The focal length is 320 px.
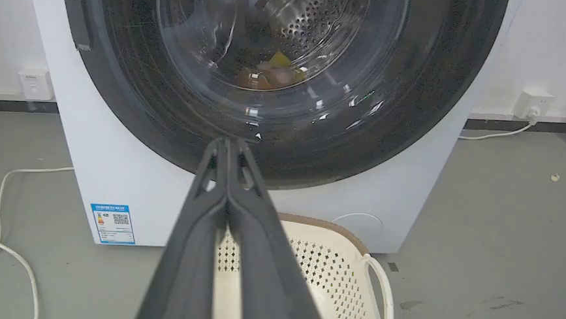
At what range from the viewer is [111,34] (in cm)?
34.2

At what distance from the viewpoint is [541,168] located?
1075mm

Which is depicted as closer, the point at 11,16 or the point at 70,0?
the point at 70,0

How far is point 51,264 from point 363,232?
2.009 feet

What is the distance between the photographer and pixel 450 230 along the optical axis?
826mm

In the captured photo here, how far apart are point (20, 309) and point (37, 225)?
0.642 feet

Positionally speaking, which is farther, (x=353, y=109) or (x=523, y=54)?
(x=523, y=54)

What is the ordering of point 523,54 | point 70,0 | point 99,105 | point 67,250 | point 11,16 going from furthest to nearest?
point 523,54
point 11,16
point 67,250
point 99,105
point 70,0

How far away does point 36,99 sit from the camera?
0.934 metres

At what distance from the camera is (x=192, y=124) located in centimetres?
42.9

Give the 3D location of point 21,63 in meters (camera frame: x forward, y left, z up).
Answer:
(0.876, 0.837, 0.305)

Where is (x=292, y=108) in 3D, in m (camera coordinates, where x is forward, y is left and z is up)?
(0.489, -0.013, 0.078)

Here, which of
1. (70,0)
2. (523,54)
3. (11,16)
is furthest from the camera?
(523,54)

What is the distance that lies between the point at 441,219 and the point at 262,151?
0.588 meters

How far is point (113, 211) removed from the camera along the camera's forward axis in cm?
54.7

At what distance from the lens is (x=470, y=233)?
82.5 centimetres

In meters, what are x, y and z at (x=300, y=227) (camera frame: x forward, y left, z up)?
(0.580, -0.028, -0.119)

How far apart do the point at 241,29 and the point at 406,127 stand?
0.258m

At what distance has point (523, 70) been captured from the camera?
1.119 metres

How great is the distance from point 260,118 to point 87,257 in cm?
45.8

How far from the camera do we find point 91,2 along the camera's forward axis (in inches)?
12.40

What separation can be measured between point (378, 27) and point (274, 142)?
0.683ft

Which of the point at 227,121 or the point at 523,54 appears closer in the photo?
the point at 227,121
